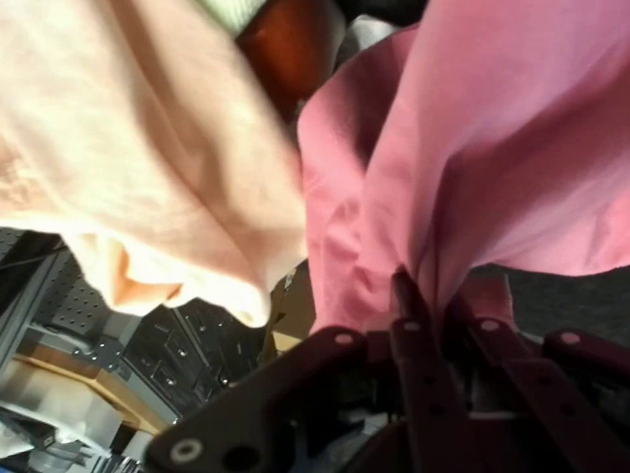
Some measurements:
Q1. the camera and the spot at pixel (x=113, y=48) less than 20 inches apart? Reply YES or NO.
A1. YES.

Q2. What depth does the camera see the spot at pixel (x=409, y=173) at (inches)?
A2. About 5.8 inches.

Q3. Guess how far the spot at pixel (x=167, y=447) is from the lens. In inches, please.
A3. About 3.4 inches.

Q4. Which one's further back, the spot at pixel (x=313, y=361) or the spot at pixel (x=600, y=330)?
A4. The spot at pixel (x=600, y=330).

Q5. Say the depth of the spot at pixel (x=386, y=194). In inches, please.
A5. About 6.1 inches.

